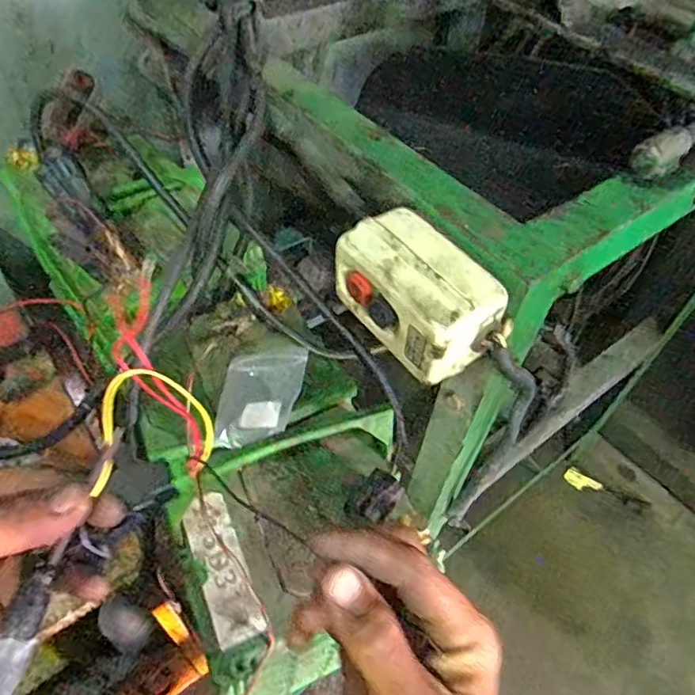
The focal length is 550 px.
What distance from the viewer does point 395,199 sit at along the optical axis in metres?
0.37

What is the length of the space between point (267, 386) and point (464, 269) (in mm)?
192

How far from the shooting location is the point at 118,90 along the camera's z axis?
2.093ft

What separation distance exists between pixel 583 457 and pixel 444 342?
3.166 ft

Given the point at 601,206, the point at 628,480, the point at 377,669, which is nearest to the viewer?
the point at 377,669

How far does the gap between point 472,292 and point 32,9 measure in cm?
58.0

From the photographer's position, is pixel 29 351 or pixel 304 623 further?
pixel 29 351

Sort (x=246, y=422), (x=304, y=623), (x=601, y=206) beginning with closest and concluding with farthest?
(x=304, y=623), (x=601, y=206), (x=246, y=422)

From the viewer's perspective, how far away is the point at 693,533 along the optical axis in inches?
40.84

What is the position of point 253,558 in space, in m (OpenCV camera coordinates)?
(-0.062, 0.140, 0.364)

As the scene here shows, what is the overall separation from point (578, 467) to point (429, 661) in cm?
101.0

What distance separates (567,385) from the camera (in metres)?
0.72

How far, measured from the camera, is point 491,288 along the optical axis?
1.035 ft

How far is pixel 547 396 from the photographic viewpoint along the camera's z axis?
0.73m

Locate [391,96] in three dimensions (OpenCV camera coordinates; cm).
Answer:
(5.3, -30.3, 66.0)

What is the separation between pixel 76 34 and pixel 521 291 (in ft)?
1.95

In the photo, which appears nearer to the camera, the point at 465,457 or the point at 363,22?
the point at 465,457

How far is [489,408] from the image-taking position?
1.417ft

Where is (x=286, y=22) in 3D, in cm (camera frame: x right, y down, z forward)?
(-6.1, -32.5, 54.7)

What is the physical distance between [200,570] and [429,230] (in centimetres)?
26.2

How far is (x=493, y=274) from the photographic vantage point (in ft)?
1.05

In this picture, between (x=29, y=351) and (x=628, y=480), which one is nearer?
(x=29, y=351)

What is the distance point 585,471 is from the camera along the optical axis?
1130 mm
